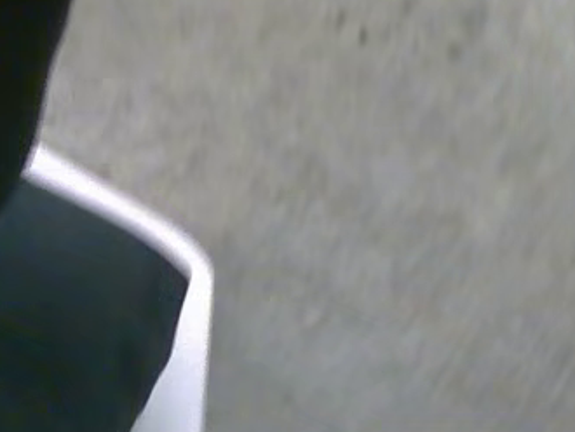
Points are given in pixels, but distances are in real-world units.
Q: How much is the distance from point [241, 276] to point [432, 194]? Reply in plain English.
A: ~17.4 cm
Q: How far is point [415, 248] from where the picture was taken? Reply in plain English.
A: Approximately 58.9 cm.
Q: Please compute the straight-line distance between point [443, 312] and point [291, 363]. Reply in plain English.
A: It's about 14.2 cm.
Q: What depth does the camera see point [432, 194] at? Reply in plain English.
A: That's 57.1 cm.
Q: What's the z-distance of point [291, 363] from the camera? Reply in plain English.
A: Its depth is about 62.3 cm.
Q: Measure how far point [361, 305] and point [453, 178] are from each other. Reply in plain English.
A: Close to 13.8 cm.
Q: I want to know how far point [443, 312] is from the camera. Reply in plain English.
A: Close to 61.5 cm.
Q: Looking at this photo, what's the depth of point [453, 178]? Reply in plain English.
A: Roughly 56.7 cm.
